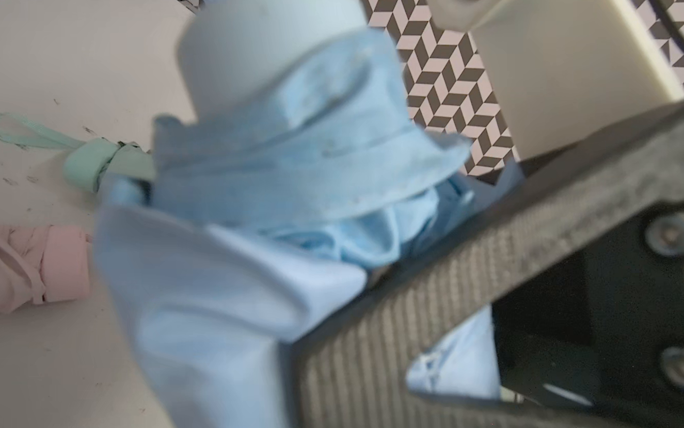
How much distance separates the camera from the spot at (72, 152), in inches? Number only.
13.5
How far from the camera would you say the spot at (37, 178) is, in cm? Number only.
31.7
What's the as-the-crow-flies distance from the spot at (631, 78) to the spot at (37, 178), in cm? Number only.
40.0
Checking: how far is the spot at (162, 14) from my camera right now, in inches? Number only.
20.3
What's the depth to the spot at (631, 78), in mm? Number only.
76
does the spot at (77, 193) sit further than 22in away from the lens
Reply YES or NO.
NO
